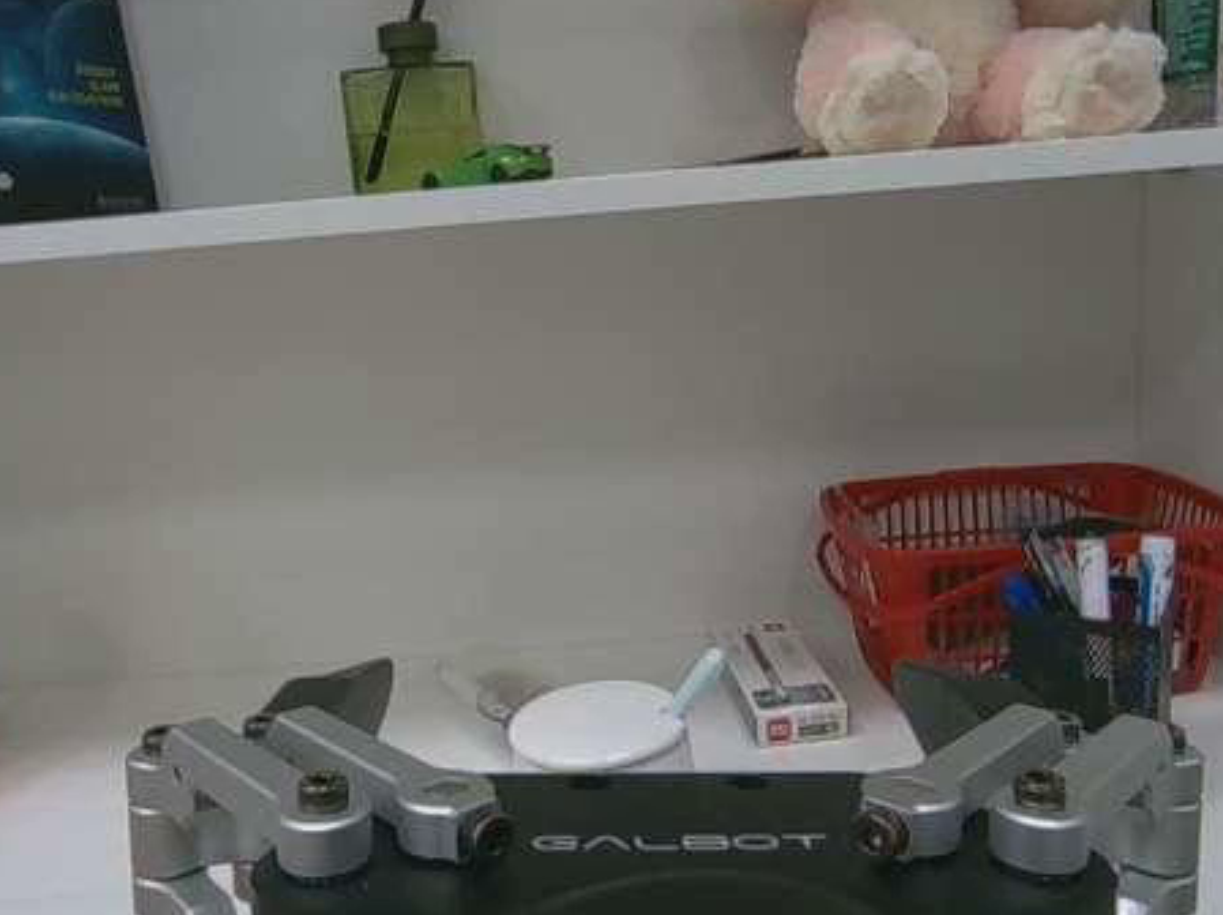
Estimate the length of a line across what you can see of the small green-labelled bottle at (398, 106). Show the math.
True span ≈ 8.8 cm
Edge pixels: (344, 112), (474, 99)
Span in pixels = √((474 − 344)² + (112 − 99)²) = 131 px
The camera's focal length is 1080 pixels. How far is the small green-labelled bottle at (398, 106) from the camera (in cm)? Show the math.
Depth = focal length × true span / span in pixels = 1080 × 8.8 / 131 = 72.5 cm
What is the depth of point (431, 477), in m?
0.809
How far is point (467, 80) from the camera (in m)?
0.710
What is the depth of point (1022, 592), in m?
0.555
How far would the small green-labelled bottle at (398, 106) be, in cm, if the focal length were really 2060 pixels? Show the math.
Depth = focal length × true span / span in pixels = 2060 × 8.8 / 131 = 138.4 cm
